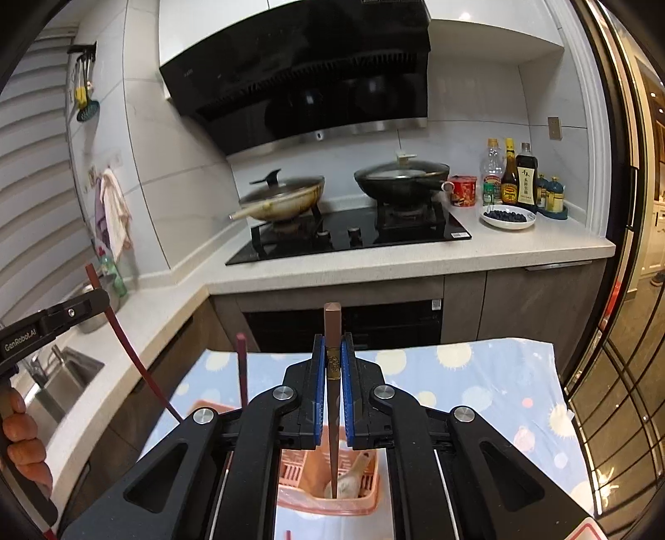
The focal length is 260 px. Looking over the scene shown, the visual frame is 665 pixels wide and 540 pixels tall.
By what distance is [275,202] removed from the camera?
30.22 inches

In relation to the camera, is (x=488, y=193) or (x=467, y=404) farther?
(x=488, y=193)

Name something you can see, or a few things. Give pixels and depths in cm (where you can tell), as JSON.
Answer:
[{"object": "blue dotted cloth", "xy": [478, 374], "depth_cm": 34.4}, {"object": "pale spoon", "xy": [353, 478]}, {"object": "brown chopstick", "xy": [333, 328], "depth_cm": 10.7}, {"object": "sink", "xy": [62, 374]}, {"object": "pink basket", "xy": [328, 505]}]

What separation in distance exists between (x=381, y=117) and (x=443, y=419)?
40.94 inches

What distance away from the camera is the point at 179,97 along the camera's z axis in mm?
630

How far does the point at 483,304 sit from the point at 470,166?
0.674 metres

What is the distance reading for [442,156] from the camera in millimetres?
949

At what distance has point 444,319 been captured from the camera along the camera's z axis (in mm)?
670

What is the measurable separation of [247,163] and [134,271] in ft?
2.304

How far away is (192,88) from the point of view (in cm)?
61.1

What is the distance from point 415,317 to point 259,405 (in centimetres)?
66.1

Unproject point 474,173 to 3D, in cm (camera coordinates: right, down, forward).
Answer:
(62.4, -47.2, 95.3)

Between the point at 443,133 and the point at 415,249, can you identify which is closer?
the point at 415,249

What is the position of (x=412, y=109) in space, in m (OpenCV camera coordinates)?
(0.296, -0.647, 0.793)

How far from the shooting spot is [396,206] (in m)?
0.801

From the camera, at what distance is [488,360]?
0.359 m

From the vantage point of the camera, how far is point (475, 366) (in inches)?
14.11

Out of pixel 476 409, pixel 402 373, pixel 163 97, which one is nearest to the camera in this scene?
pixel 476 409
